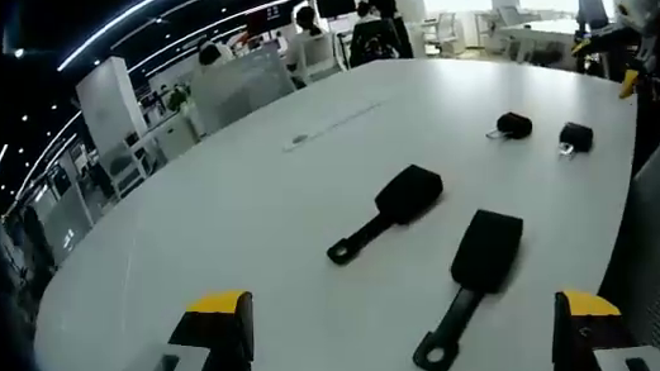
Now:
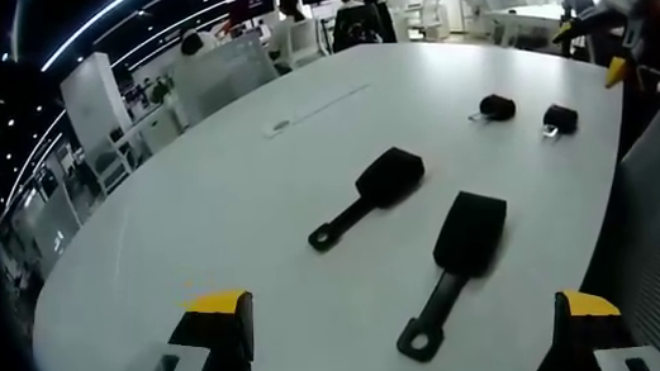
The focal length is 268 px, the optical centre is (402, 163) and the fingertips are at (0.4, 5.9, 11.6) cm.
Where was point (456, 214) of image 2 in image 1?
[474, 232]
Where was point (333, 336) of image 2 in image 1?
[350, 346]
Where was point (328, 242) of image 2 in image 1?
[347, 256]
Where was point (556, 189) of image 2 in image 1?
[571, 206]
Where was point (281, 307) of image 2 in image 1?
[297, 316]
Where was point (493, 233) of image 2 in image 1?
[510, 250]
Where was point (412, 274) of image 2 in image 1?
[429, 288]
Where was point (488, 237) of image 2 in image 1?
[504, 254]
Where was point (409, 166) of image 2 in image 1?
[428, 183]
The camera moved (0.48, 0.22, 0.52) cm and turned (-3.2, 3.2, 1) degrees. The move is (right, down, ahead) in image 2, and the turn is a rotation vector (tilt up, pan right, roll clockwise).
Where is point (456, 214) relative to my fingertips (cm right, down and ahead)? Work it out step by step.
Same point in image 1: (474, 232)
Lens distortion: small
Without the rotation = (474, 232) rotated by (3.2, -3.2, -1) degrees = (458, 214)
Shift in x = 458 - 456 = 2 px, too small to triangulate
Depth: about 23.2 cm
Right of the camera: about 4.8 cm
Down from the camera: about 4.5 cm
Offset = (right, down, depth) - fingertips = (4.8, 4.5, 23.2) - (0.4, 5.9, 11.6) = (4.4, -1.4, 11.6) cm
Is that point where the fingertips would close? no
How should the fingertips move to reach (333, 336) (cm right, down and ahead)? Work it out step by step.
Same point in image 1: (350, 346)
Lens distortion: too large to triangulate
Depth: about 18.1 cm
Right of the camera: about -5.6 cm
Down from the camera: about 14.1 cm
Offset = (right, down, depth) - fingertips = (-5.6, 14.1, 18.1) - (0.4, 5.9, 11.6) = (-6.0, 8.2, 6.5) cm
Is that point where the fingertips would close? no
